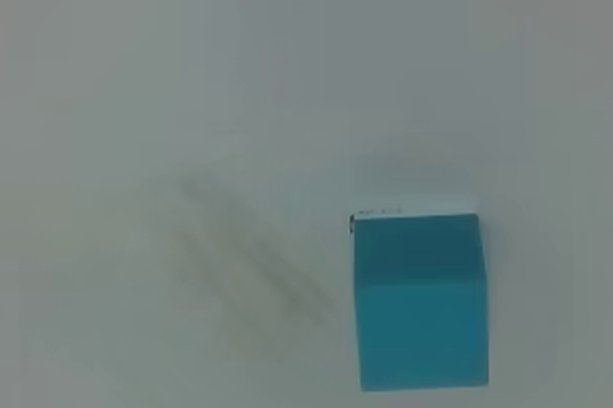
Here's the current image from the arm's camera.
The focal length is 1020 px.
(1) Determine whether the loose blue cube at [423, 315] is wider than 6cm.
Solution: no
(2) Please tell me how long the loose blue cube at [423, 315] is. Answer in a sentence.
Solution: That's around 6.3cm.
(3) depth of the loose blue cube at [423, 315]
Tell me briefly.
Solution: Roughly 33.2cm.
